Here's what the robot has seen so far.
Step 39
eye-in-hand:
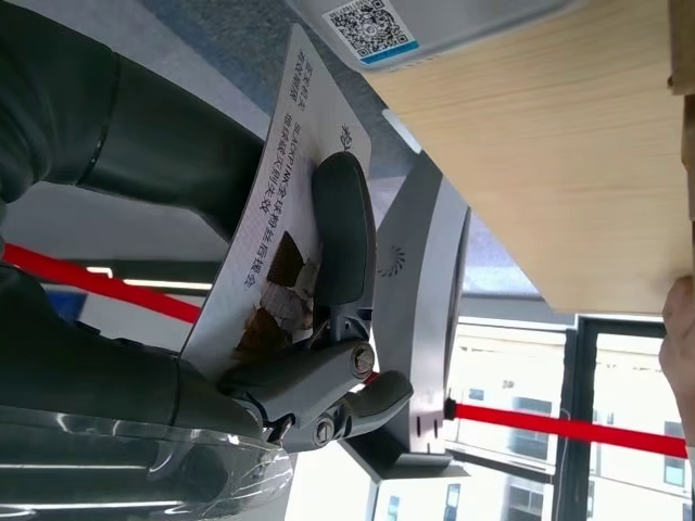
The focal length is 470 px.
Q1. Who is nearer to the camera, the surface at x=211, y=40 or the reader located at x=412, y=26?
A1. The reader located at x=412, y=26

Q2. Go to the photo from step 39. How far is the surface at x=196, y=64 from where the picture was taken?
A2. 4.7 ft

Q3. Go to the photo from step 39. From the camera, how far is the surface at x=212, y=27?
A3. 4.2 ft

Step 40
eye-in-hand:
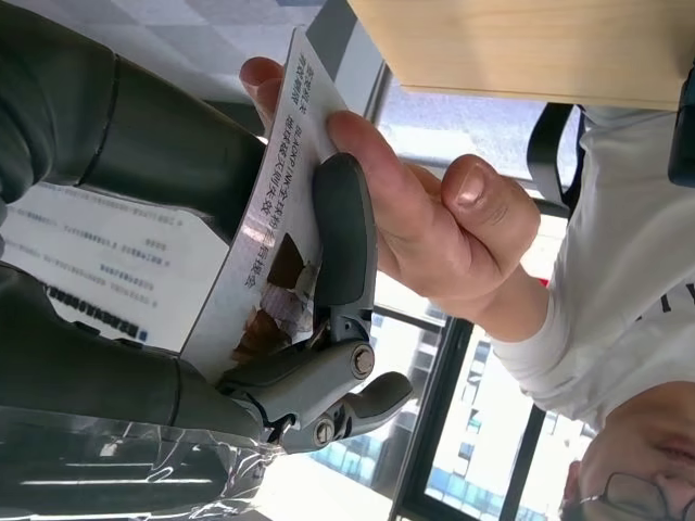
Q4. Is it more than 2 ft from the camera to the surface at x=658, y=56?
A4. No

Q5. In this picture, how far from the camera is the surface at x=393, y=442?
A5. 11.4 ft

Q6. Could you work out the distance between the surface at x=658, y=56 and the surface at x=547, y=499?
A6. 11.3 ft

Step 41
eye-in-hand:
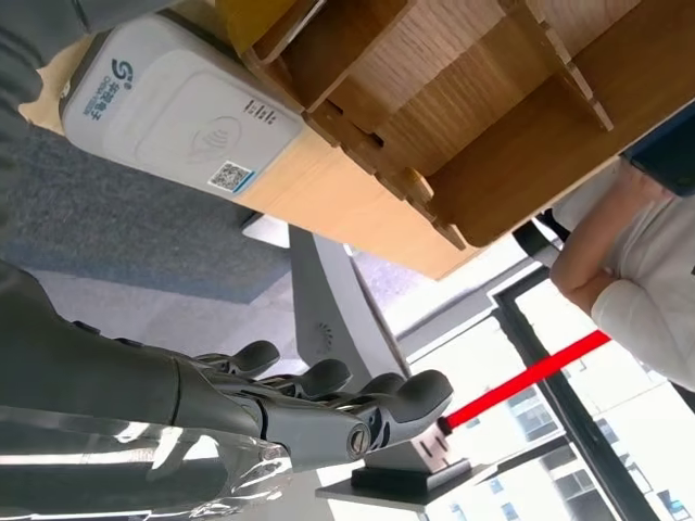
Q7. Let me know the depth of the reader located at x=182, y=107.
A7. 0.8 ft

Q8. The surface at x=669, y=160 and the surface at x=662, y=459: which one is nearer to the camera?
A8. The surface at x=669, y=160

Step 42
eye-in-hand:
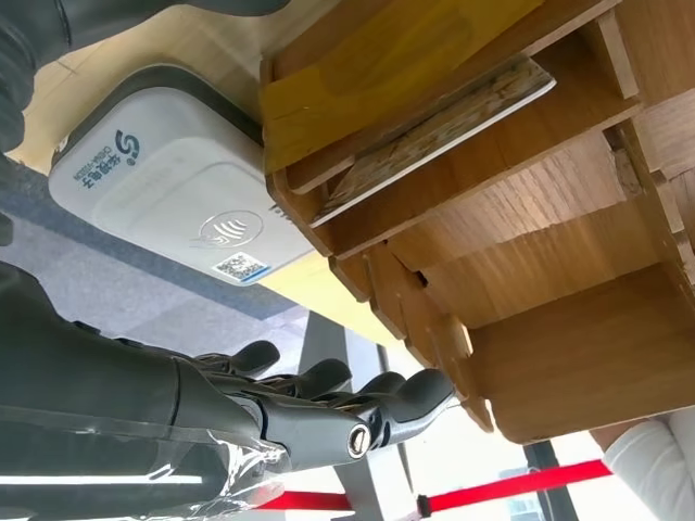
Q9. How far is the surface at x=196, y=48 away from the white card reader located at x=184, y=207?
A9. 0.2 ft

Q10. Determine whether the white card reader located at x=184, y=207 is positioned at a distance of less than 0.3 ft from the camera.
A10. No

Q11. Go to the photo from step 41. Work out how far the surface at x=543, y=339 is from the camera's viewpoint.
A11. 11.3 ft

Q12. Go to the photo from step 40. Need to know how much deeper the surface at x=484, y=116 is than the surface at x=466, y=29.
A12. 6.5 ft

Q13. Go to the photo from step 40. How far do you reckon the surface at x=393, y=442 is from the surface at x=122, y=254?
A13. 7.8 ft

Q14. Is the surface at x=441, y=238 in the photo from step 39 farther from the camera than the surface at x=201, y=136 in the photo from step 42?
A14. Yes

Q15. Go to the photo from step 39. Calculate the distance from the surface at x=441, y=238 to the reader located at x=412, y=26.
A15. 4.0 ft

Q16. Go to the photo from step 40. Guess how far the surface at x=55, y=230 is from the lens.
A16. 10.9 ft

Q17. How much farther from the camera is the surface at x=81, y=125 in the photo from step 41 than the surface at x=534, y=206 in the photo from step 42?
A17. 0.2 ft

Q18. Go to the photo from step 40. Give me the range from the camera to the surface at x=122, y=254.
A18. 10.4 ft

